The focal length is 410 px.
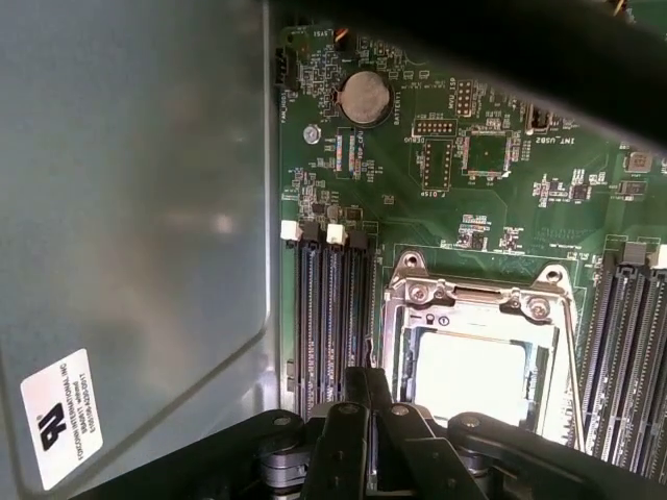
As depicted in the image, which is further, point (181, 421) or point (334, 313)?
point (334, 313)

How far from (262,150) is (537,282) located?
12.5 cm

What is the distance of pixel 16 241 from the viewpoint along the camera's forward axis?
8.3 centimetres

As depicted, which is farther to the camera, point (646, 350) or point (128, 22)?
point (646, 350)

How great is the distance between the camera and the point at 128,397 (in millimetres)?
117

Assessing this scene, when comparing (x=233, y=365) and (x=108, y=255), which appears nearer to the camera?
(x=108, y=255)

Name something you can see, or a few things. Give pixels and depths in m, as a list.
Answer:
- motherboard [500,197]: 0.160 m

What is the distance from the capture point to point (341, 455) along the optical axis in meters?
0.090

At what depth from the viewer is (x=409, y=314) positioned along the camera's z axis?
0.175 m

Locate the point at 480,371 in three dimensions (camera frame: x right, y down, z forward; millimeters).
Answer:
(60, 48, 169)

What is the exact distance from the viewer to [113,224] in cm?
10.6

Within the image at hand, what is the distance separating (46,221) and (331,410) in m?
0.083

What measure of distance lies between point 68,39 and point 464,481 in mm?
122

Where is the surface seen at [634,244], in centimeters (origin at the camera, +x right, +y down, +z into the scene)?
(9.8, -0.3, 13.4)

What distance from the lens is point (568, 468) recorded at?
0.083m

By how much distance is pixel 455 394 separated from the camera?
174 millimetres

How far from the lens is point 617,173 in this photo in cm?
14.6
